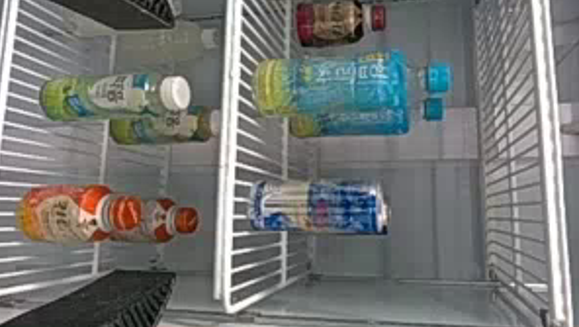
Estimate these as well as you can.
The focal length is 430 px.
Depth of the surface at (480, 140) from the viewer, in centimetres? 64.5 cm
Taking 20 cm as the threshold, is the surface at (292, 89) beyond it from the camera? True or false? true
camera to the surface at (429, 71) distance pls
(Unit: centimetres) 42.2 cm
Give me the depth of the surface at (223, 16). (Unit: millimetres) 773 mm
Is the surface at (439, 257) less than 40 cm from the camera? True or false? false
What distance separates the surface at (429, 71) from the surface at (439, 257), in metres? 0.351 m
